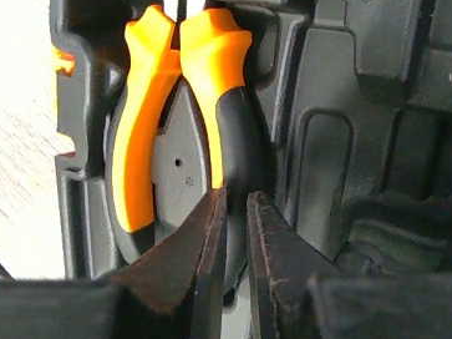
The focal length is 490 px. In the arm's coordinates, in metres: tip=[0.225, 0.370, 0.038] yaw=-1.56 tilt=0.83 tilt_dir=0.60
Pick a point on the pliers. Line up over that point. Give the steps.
Pliers: at (214, 64)
Going straight down, the gripper lands at: (241, 197)
Error right in the picture ~ -0.008 m
Error up in the picture ~ 0.040 m
Picture right, in the arm's axes = (cos(yaw), sin(yaw)) = (cos(-1.56), sin(-1.56)) = (0.011, -1.000)
Picture up, in the arm's axes = (-sin(yaw), cos(yaw)) = (1.000, 0.011)
Move = error right * picture right + error up * picture up = -0.008 * (0.011, -1.000) + 0.040 * (1.000, 0.011) = (0.040, 0.008) m
Goal = tip + move = (0.225, 0.370) + (0.040, 0.008) = (0.265, 0.378) m
Distance to move = sqrt(0.040**2 + 0.008**2) = 0.041 m
Already lined up (within 0.02 m)? 0.041 >= 0.02, so no
